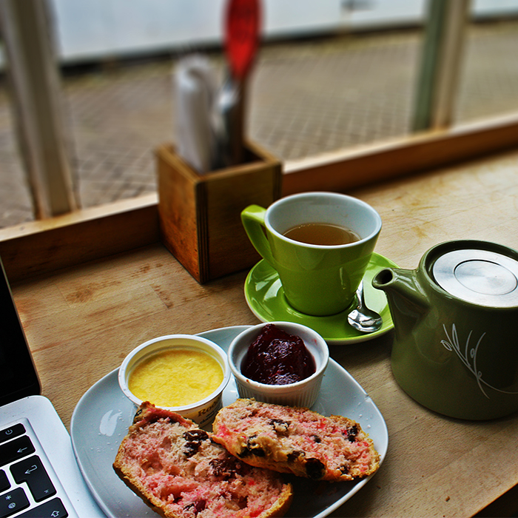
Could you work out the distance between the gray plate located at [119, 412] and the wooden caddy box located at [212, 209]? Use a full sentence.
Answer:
The distance separating the gray plate located at [119, 412] and the wooden caddy box located at [212, 209] is roughly 22.4 cm.
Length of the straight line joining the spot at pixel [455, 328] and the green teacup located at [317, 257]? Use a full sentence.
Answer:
Going straight from the spot at pixel [455, 328] to the green teacup located at [317, 257] covers 13.3 cm.
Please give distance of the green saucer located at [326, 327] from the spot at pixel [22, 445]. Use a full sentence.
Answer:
The actual distance between the green saucer located at [326, 327] and the spot at pixel [22, 445] is close to 26.8 cm.
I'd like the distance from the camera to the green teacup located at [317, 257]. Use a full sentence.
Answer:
Measured from the camera, the green teacup located at [317, 257] is 65.9 cm away.
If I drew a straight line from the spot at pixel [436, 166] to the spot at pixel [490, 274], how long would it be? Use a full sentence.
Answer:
The actual distance between the spot at pixel [436, 166] and the spot at pixel [490, 274] is close to 45.5 cm.
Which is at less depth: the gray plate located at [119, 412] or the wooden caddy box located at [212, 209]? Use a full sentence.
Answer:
From the camera's viewpoint, the closer of the gray plate located at [119, 412] and the wooden caddy box located at [212, 209] is the gray plate.
